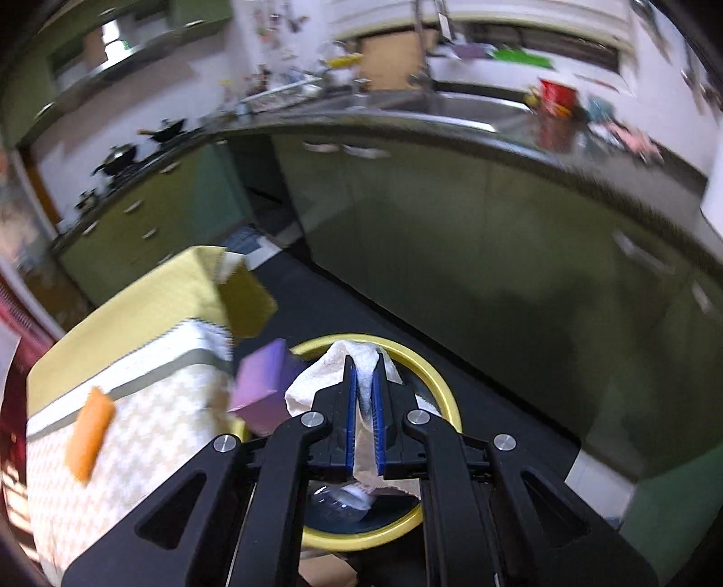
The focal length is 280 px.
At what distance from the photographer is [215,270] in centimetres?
41.1

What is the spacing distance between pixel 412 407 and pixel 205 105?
245.2 centimetres

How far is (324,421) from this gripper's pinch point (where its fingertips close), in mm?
55

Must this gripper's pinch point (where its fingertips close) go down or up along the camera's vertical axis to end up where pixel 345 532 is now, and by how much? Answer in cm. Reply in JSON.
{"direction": "down", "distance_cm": 18.6}

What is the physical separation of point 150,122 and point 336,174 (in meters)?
1.834

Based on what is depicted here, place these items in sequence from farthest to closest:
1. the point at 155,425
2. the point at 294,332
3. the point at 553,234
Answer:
1. the point at 294,332
2. the point at 553,234
3. the point at 155,425

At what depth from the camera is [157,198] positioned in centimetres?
129.2

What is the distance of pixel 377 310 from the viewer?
3.883ft

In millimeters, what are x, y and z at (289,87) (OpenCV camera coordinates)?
(-324, -996, 1013)

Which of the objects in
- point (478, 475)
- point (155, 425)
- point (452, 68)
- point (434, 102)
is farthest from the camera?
point (452, 68)

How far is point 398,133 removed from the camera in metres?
0.492

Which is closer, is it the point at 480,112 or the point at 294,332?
the point at 480,112

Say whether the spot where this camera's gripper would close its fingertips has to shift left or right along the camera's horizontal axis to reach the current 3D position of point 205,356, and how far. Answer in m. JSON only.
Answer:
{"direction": "left", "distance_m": 0.177}

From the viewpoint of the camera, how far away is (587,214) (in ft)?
1.001

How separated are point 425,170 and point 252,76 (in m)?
1.678

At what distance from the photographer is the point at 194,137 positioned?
4.310ft

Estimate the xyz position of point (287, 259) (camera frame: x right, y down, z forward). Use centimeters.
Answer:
(-39.9, -21.5, 154.1)

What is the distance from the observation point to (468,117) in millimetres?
478

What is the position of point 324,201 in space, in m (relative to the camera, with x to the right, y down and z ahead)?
(-0.111, -0.322, 0.887)

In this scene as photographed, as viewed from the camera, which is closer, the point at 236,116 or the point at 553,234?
the point at 553,234

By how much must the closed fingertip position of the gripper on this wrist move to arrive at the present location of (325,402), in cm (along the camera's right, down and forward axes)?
(-1.2, -0.1, -4.0)

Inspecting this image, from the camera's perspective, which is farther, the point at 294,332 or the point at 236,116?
the point at 236,116

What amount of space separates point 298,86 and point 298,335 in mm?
1203

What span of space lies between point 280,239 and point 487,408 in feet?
4.323

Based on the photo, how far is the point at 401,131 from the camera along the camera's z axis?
482 mm

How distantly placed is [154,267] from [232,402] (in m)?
1.786

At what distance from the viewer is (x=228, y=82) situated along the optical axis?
1.525 metres
